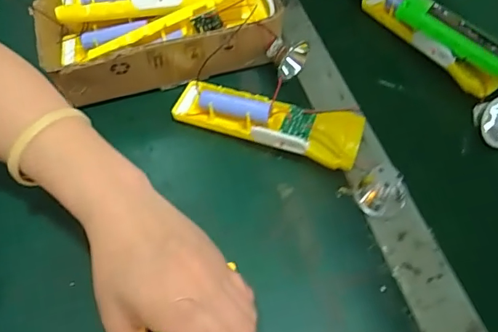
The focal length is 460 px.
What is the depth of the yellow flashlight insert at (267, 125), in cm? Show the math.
Endpoints: (183, 90), (360, 145)
Real span ≈ 16.2 cm
Apparent span = √((360 - 183)² + (145 - 90)²) = 185 px
Distance from the camera = focal length · real span / apparent span = 460 · 16.2 / 185 = 40.3 cm
